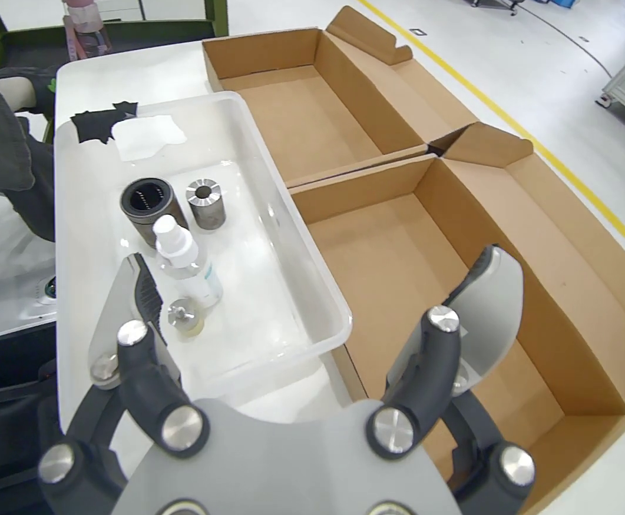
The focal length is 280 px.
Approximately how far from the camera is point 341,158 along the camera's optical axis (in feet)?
1.353

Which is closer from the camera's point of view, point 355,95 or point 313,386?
point 313,386

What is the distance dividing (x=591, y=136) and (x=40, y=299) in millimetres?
2805

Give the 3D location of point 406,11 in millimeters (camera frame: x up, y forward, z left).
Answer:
(2080, 2158, -795)

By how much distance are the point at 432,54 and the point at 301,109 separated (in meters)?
2.018

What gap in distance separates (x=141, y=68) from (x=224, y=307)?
1.547 ft

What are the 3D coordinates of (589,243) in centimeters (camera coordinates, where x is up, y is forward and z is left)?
(1.9, 40.4, -41.0)

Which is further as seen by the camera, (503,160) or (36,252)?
(36,252)

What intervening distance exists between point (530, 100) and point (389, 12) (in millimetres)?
1304

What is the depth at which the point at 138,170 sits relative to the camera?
0.339 m

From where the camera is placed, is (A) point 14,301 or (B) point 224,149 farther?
(A) point 14,301

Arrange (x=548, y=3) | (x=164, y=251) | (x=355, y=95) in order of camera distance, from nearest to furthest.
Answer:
1. (x=164, y=251)
2. (x=355, y=95)
3. (x=548, y=3)

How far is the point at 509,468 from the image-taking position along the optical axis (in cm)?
6.8

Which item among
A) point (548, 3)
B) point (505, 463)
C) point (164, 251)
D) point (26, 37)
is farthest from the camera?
point (548, 3)

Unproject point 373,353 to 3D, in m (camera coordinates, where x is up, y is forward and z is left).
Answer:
(-0.099, 0.300, -0.061)

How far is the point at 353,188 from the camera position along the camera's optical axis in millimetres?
331

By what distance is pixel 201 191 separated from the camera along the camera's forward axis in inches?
12.14

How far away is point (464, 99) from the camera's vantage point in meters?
1.624

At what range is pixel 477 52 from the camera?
1.993 meters

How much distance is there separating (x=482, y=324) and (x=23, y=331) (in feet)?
2.230

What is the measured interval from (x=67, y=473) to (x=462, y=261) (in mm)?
392

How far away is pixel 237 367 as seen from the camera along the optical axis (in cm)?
28.0

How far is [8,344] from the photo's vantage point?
0.457 metres
